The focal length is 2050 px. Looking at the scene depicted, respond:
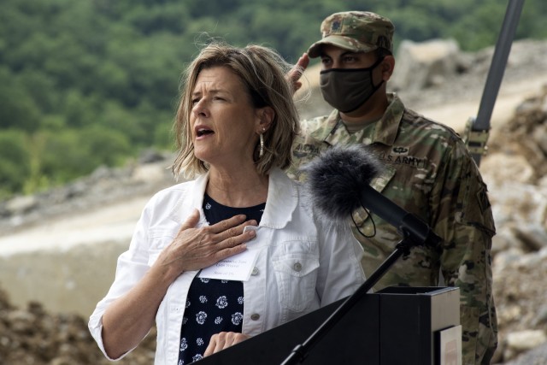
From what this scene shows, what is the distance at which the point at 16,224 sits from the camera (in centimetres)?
3010

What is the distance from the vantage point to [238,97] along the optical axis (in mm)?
5878

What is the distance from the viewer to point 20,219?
30857 mm

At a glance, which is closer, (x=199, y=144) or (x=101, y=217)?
(x=199, y=144)

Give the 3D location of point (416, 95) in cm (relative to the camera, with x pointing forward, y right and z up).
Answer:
(3556, 248, 151)

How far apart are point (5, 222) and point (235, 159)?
83.4 ft

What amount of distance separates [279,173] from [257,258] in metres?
0.54

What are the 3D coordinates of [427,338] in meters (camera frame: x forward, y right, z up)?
(4.61, 0.35, -0.35)

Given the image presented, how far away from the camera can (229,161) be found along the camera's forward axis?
590 centimetres

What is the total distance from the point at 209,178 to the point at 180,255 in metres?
0.57

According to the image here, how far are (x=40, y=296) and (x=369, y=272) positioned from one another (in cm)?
1153

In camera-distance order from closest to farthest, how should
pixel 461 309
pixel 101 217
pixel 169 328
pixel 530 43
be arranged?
pixel 169 328, pixel 461 309, pixel 101 217, pixel 530 43

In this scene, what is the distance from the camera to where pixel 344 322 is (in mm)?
4787

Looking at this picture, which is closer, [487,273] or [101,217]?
[487,273]

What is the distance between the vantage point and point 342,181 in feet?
16.2

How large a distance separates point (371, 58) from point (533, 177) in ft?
45.4

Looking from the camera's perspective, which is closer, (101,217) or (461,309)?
(461,309)

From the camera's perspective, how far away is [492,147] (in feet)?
76.1

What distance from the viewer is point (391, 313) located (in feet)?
15.4

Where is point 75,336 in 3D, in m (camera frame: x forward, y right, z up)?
(18.53, -1.78, -1.39)

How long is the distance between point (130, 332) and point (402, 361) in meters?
1.17

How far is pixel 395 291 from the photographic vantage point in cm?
497

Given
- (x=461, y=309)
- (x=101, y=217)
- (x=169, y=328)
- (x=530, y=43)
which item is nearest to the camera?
(x=169, y=328)
